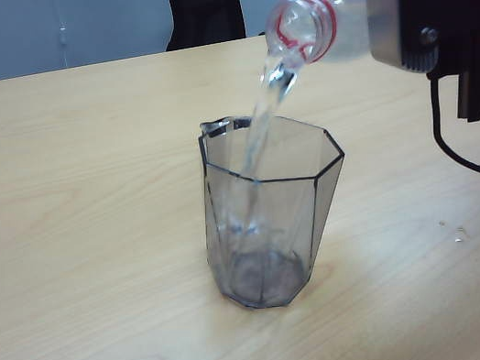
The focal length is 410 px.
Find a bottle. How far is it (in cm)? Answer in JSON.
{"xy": [307, 31], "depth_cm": 20.3}
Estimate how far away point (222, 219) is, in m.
0.23
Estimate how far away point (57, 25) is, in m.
1.66
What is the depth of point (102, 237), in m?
0.33
